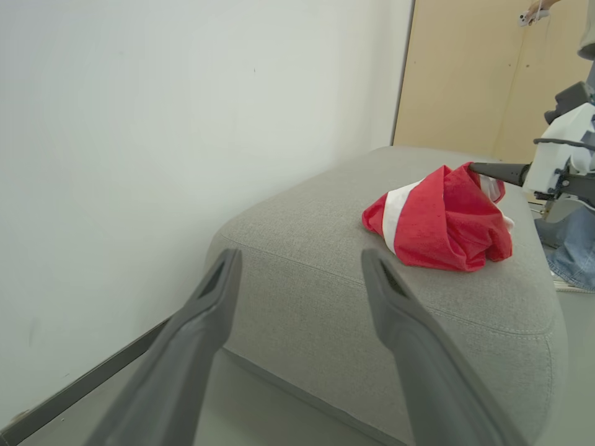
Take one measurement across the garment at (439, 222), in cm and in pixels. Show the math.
True size ~ 13.1 cm
Endpoints: (423, 179), (458, 270)
Apparent size = sqrt((458 - 423)**2 + (270 - 179)**2) = 97 px
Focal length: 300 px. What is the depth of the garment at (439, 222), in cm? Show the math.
Distance from the camera = focal length * true size / apparent size = 300 * 13.1 / 97 = 40.5 cm
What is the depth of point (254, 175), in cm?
87.1
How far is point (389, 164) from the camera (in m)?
0.88
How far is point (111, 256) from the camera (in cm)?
59.0
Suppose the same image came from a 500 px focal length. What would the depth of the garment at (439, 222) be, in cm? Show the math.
Distance from the camera = focal length * true size / apparent size = 500 * 13.1 / 97 = 67.5 cm
